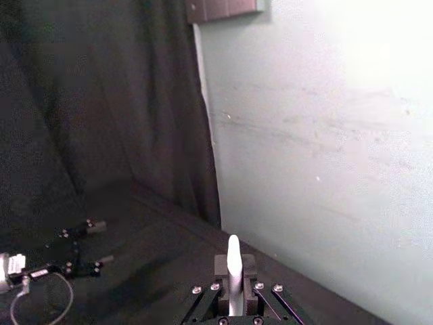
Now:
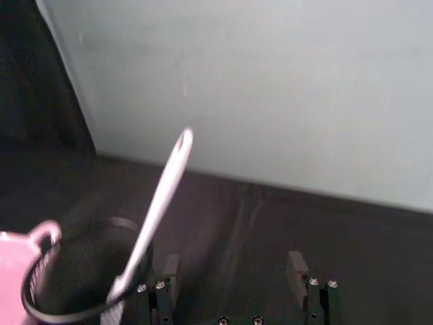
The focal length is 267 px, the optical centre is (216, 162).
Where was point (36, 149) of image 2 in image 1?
[185, 221]
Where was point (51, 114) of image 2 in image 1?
[192, 174]
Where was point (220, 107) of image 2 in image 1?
[353, 202]
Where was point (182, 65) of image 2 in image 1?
[319, 157]
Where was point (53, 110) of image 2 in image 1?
[194, 171]
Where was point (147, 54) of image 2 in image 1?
[285, 141]
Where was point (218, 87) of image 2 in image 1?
[354, 184]
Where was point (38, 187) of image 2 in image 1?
[187, 266]
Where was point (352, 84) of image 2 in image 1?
out of view
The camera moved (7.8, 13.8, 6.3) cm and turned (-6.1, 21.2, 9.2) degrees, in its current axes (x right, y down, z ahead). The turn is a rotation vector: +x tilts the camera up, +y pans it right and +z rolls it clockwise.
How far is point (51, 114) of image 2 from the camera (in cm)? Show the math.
Match in image 1: (192, 174)
Lens distortion: small
Corrected for the turn = (192, 174) rotated by (6.1, -21.2, -9.2) degrees = (84, 158)
Shift in y = 158 − 114 = 44 px
Pixels from centre = 158 − 162 = -4 px
Depth = (focal length × move down − pixels from centre × move ahead) / shift = (267 × 13.8 − (-4) × 6.3) / 44 = (3684.6 − (-25.2)) / 44 = 3709.8 / 44 = 84.3 cm
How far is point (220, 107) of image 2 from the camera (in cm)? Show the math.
Match in image 1: (353, 202)
Lens distortion: small
Corrected for the turn = (353, 202) rotated by (6.1, -21.2, -9.2) degrees = (246, 158)
Shift in y = 158 − 107 = 51 px
Pixels from centre = 158 − 162 = -4 px
Depth = (focal length × move down − pixels from centre × move ahead) / shift = (267 × 13.8 − (-4) × 6.3) / 51 = (3684.6 − (-25.2)) / 51 = 3709.8 / 51 = 72.7 cm
